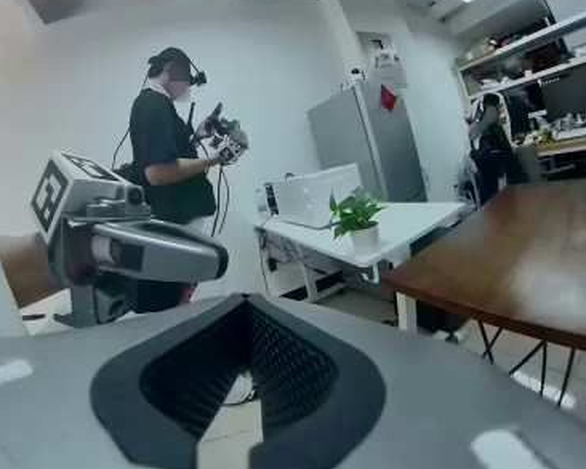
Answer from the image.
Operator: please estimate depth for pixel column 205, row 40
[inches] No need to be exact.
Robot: about 57 in
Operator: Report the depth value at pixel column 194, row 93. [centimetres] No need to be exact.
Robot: about 149 cm
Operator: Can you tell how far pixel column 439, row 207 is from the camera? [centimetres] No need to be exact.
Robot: about 100 cm
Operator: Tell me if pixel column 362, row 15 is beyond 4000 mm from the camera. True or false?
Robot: false
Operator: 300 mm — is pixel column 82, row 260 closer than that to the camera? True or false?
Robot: true
